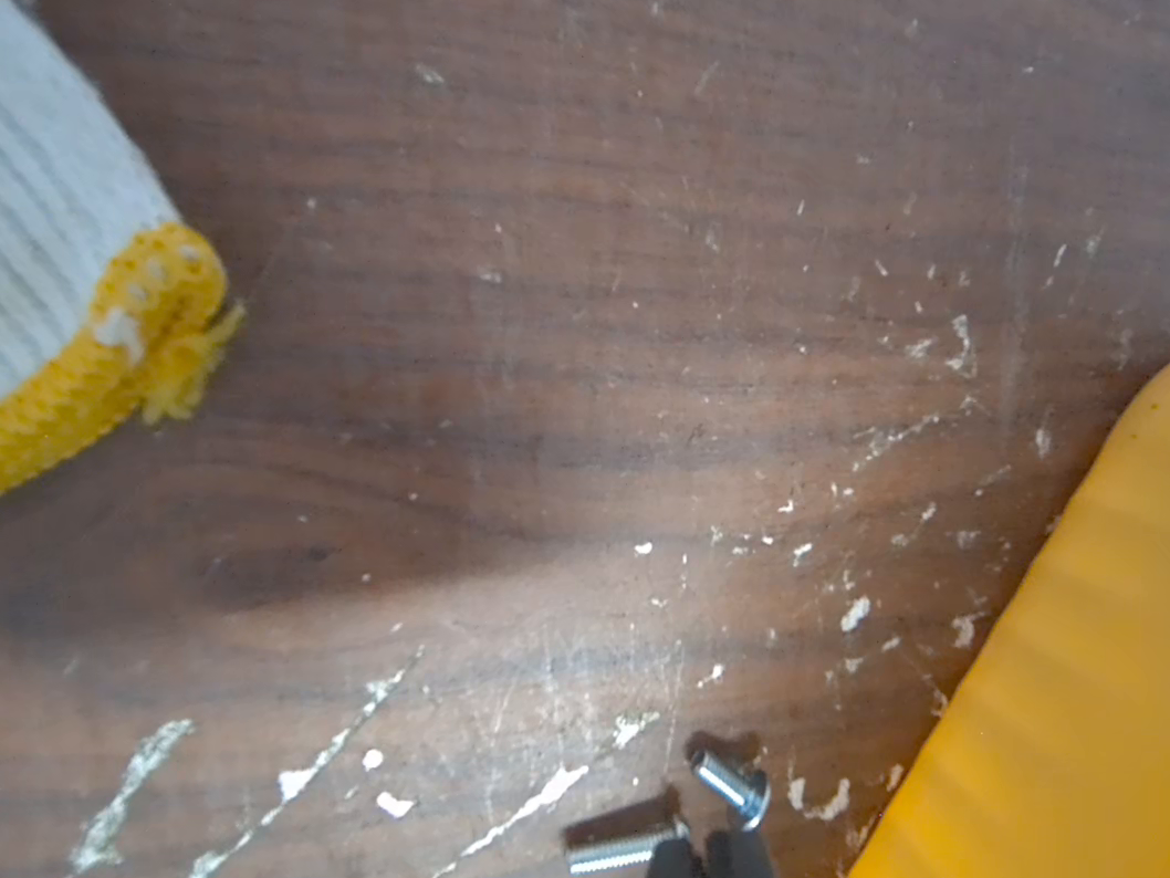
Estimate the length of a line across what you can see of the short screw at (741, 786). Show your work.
Real span ≈ 1.6 cm
Opposite edges: (710, 749), (764, 814)
Span in the image = √((764 − 710)² + (814 − 749)²) = 85 px
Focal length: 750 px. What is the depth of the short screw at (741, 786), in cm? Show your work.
Depth = focal length × real span / span in the image = 750 × 1.6 / 85 = 14.1 cm
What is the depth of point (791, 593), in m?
0.148
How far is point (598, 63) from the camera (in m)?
0.112
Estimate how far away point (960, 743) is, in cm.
15.8
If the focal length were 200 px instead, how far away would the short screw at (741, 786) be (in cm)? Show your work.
Depth = focal length × real span / span in the image = 200 × 1.6 / 85 = 3.8 cm
